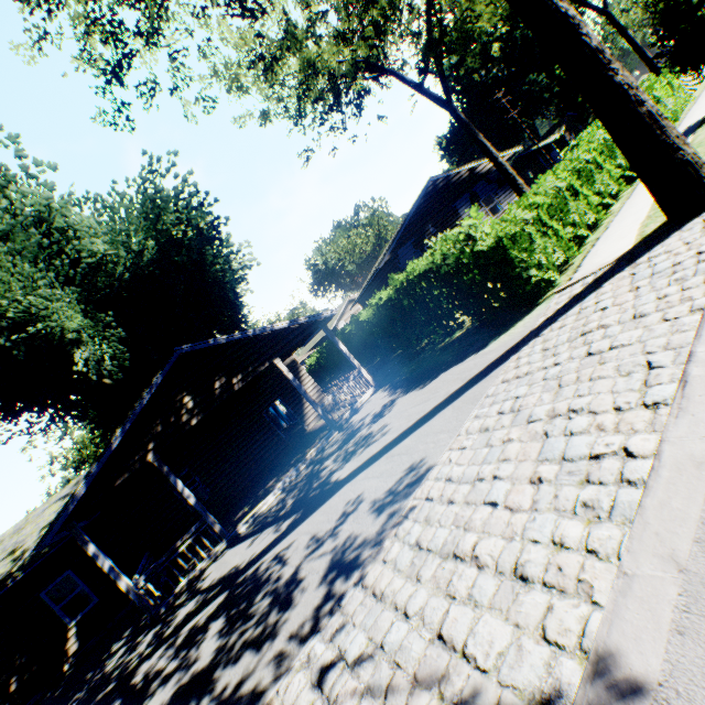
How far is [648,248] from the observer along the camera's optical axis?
6.93 metres

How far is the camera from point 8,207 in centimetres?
1930

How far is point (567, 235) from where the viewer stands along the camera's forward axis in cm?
1003

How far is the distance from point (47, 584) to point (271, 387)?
1081 centimetres

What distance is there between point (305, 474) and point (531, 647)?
9.58m

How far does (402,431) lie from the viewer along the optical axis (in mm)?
8406

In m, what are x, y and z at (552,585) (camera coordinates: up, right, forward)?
(-1.87, 1.61, 2.83)

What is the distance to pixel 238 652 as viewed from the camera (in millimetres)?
5426

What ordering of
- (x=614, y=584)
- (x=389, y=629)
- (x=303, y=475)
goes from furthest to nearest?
(x=303, y=475), (x=389, y=629), (x=614, y=584)

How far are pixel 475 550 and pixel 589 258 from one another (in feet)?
27.2

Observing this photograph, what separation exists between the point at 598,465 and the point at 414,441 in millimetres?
4145

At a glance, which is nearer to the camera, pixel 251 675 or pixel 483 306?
pixel 251 675

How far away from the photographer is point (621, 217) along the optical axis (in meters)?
9.84

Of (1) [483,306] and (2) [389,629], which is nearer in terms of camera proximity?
(2) [389,629]

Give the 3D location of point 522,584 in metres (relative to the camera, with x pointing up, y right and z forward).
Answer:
(-1.98, 1.45, 3.01)

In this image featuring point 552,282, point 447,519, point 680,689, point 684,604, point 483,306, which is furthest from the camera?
point 483,306

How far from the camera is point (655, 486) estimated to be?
2.91m

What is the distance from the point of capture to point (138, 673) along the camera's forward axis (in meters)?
7.58

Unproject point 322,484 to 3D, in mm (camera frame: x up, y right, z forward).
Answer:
(-3521, -810, 9430)

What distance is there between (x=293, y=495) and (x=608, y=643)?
9.21 m

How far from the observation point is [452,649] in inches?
117

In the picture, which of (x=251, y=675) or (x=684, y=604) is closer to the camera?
(x=684, y=604)

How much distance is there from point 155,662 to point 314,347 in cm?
5600
